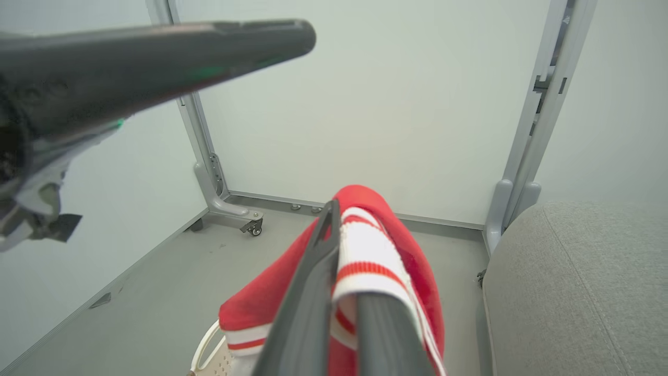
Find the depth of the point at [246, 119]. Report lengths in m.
Somewhere near 0.805 metres.

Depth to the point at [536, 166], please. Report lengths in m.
Roughly 0.618 metres.

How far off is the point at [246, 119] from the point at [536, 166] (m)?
0.811 metres

